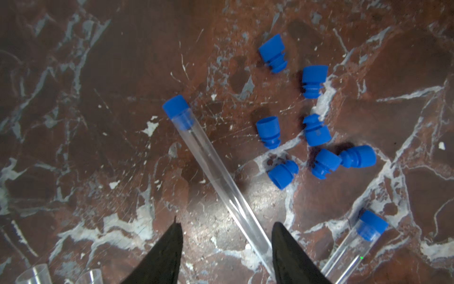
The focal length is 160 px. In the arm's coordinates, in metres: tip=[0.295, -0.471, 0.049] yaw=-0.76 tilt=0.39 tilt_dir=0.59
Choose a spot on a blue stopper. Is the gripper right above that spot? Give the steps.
Blue stopper: pixel (314, 73)
Going straight down, the gripper lands at: (222, 203)
Error right in the picture ≈ 0.062 m
Error up in the picture ≈ 0.092 m
Picture right, in the arm's axes = (cos(yaw), sin(yaw)) = (cos(-0.76), sin(-0.76)) = (0.725, -0.689)
Picture up, in the arm's axes = (-sin(yaw), cos(yaw)) = (0.689, 0.725)
Move = error right × picture right + error up × picture up = 0.062 × (0.725, -0.689) + 0.092 × (0.689, 0.725) = (0.108, 0.024) m
Target = tip + move = (0.295, -0.471) + (0.108, 0.024) = (0.403, -0.447) m
Length of the move = √(0.108² + 0.024²) = 0.111 m
Lined up (within 0.02 m)? 0.111 ≥ 0.02, so no
